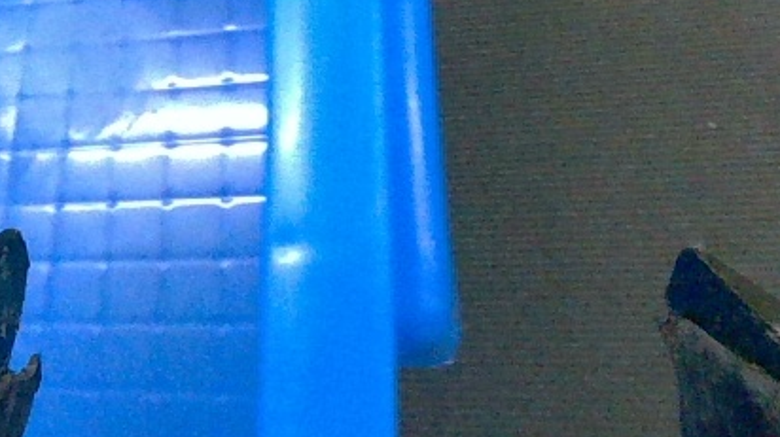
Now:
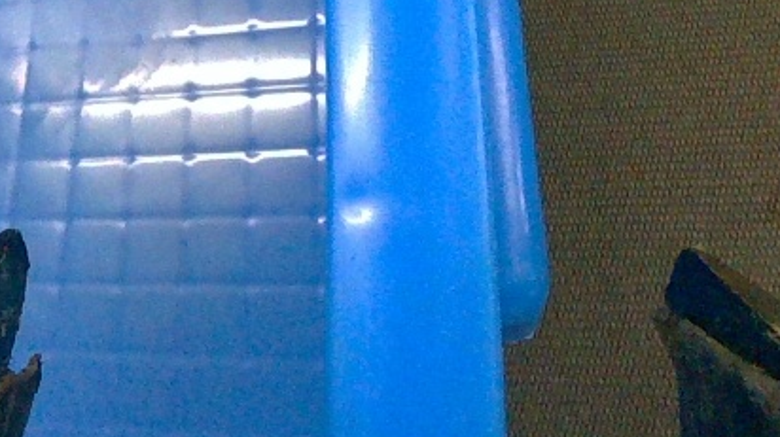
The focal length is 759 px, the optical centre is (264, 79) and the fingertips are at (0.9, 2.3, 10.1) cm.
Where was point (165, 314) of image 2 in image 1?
[142, 352]
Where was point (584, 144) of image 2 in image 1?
[532, 191]
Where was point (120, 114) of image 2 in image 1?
[103, 161]
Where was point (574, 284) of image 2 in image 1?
[522, 322]
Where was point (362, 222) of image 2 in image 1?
[288, 262]
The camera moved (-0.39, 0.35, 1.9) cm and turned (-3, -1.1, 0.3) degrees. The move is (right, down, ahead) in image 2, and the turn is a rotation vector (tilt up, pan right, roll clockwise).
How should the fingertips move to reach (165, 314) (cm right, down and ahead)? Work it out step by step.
Match in image 1: (142, 352)
Lens distortion: small
Corrected for the turn = (142, 352) rotated by (3, 1.1, -0.3) degrees = (160, 308)
Parallax in y = 308 - 314 = -6 px, too small to triangulate
Estimated depth ≈ 23.4 cm
Right of the camera = (x - centre x) × depth / focal length = (165 - 264) × 23.4 / 759 = -3.1 cm
Down from the camera = (y - centre y) × depth / focal length = (314 - 79) × 23.4 / 759 = 7.2 cm
From the fingertips = (right, down, depth) - fingertips = (-3.1, 7.2, 23.4) - (0.9, 2.3, 10.1) = (-4.0, 4.9, 13.3) cm
Between the fingers? no
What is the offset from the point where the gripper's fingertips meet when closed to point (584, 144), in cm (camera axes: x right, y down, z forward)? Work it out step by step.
Match in image 1: (532, 191)
Lens distortion: small
Corrected for the turn = (532, 191) rotated by (3, 1.1, -0.3) degrees = (547, 150)
Parallax in x = 547 - 584 = -37 px
Pixels from centre = 547 - 264 = 283 px
Depth = (focal length × move right - pixels from centre × move ahead) / parallax = (759 × (-0.39) - 283 × 1.9) / (-37) = (-296.01 - 537.7) / (-37) = -833.71 / (-37) = 22.5 cm
Right of the camera = (x - centre x) × depth / focal length = (584 - 264) × 22.5 / 759 = 9.5 cm
Down from the camera = (y - centre y) × depth / focal length = (144 - 79) × 22.5 / 759 = 1.9 cm
From the fingertips = (right, down, depth) - fingertips = (9.5, 1.9, 22.5) - (0.9, 2.3, 10.1) = (8.6, -0.4, 12.4) cm
Between the fingers? no
